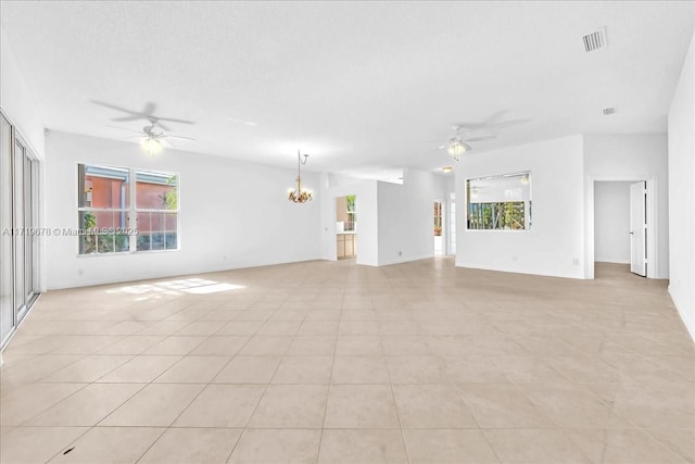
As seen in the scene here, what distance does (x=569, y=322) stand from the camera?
362 centimetres

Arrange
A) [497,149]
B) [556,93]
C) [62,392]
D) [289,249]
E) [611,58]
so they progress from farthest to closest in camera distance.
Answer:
[289,249] → [497,149] → [556,93] → [611,58] → [62,392]

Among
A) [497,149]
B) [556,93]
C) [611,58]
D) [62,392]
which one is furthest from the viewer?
[497,149]

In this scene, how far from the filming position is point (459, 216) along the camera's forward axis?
8.59 meters

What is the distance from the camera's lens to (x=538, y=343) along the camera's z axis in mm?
2965

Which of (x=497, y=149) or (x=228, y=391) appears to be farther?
(x=497, y=149)

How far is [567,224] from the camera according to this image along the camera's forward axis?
22.0 ft

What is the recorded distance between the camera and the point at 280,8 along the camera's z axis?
2654mm

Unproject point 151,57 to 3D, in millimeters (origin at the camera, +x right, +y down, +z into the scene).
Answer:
(-2158, -1924, 3385)

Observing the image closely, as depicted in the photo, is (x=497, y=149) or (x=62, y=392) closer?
(x=62, y=392)

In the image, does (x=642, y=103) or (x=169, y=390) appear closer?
(x=169, y=390)

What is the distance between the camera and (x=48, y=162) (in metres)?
5.88

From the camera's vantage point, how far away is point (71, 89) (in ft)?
13.8

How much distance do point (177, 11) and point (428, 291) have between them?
195 inches

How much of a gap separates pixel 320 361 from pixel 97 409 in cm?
153

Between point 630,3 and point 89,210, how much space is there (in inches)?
344

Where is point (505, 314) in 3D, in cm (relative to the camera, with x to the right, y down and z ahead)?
(203, 106, 395)

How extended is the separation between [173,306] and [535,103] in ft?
20.7

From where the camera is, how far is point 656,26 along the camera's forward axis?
2.96 meters

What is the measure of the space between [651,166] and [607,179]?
0.82m

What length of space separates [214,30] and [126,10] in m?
0.70

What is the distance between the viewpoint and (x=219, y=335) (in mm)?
3314

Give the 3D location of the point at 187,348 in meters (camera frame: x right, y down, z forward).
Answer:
(-1.54, 1.12, 2.96)
